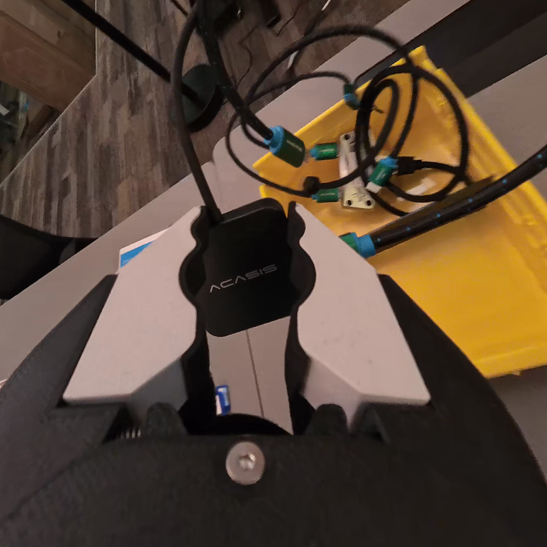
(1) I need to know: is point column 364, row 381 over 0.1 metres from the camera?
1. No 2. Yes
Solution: 1
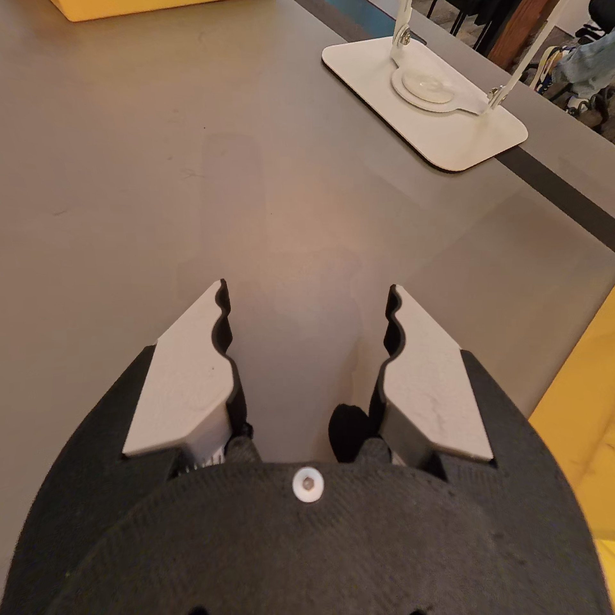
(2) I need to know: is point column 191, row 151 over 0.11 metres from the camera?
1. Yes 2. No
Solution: 1
